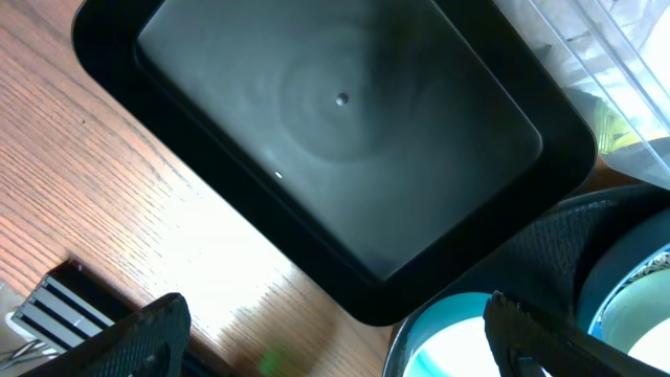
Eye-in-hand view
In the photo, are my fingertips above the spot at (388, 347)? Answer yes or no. Yes
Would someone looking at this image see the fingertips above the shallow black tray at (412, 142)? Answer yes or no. No
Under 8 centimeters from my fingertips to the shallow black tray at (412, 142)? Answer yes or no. No
